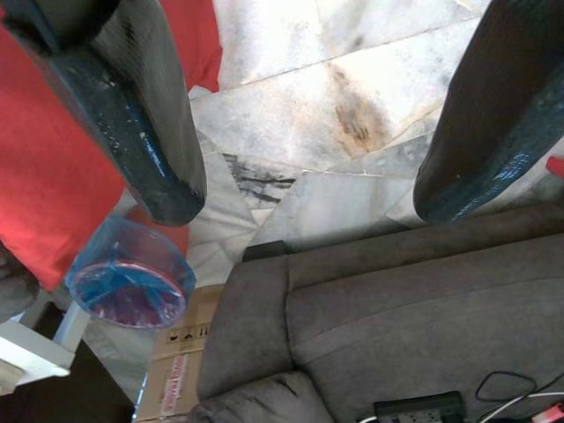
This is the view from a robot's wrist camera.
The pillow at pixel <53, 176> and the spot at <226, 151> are 0.537 m apart.
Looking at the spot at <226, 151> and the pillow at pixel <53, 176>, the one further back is the spot at <226, 151>.
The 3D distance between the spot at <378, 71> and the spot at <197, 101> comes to 0.407 m.
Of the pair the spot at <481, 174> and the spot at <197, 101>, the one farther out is the spot at <197, 101>.
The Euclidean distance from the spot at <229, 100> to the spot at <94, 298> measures 0.594 m.
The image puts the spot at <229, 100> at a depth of 0.789 m.
